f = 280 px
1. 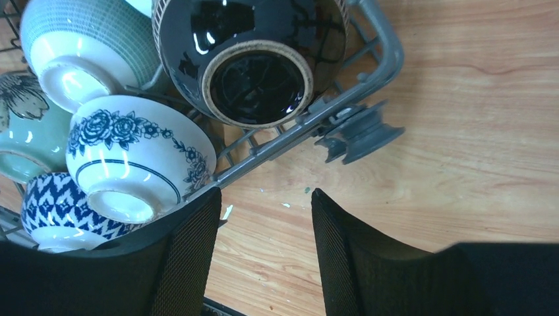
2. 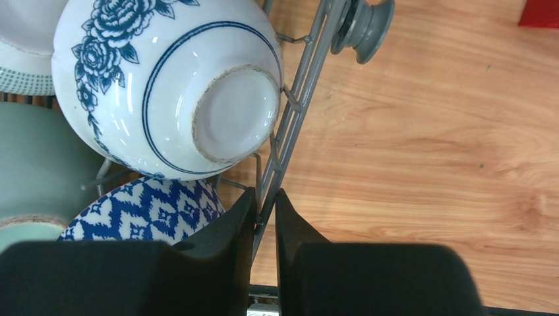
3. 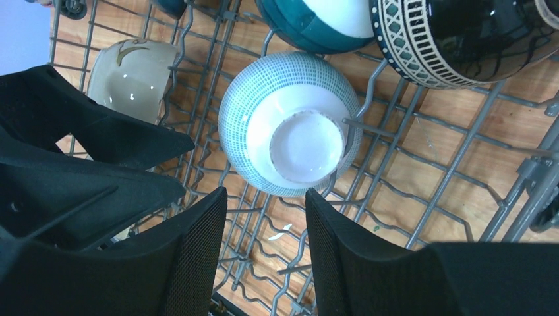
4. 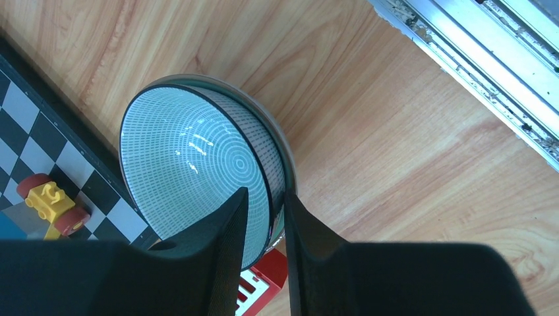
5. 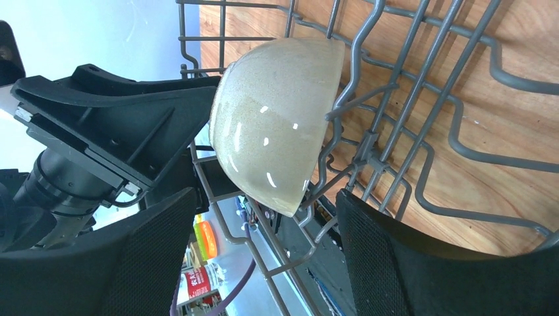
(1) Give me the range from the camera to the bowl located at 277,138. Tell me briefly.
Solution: Looks like 13.8 cm.
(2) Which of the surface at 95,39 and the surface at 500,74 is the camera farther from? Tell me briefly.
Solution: Farther: the surface at 95,39
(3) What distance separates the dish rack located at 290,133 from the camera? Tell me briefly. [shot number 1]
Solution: Close to 12.5 cm.
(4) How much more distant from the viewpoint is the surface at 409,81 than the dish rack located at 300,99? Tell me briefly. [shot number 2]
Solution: My estimate is 9.0 cm.
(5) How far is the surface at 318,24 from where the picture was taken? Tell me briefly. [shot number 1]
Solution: That's 12.8 cm.
